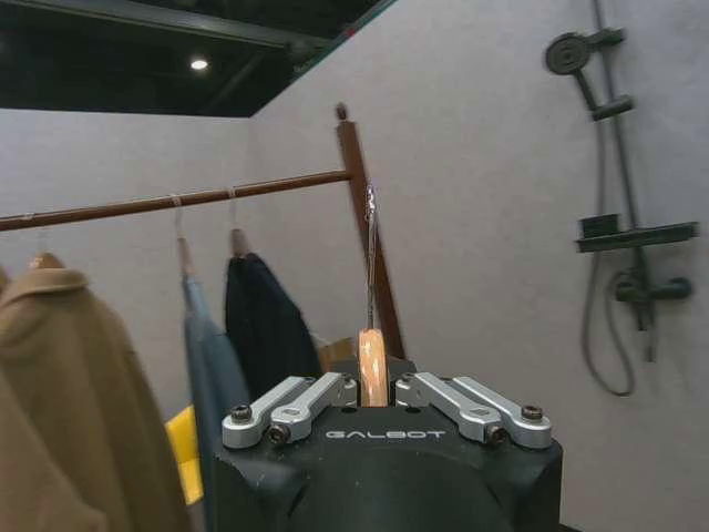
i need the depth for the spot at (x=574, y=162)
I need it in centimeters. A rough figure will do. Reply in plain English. Around 97 centimeters.
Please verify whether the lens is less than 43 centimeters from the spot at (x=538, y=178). no
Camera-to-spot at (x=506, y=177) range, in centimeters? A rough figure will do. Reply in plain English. Around 111 centimeters.
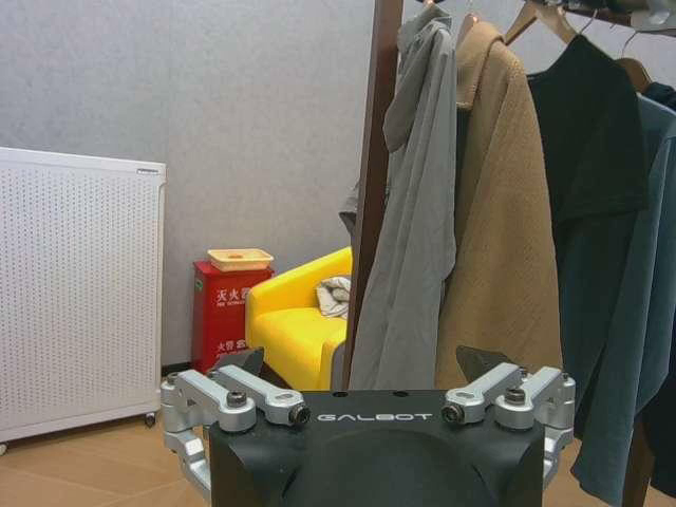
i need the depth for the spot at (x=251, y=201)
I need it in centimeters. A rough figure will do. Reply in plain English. Around 210 centimeters.
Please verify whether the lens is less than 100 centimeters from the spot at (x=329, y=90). no
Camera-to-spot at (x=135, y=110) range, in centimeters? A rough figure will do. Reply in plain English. Around 162 centimeters.
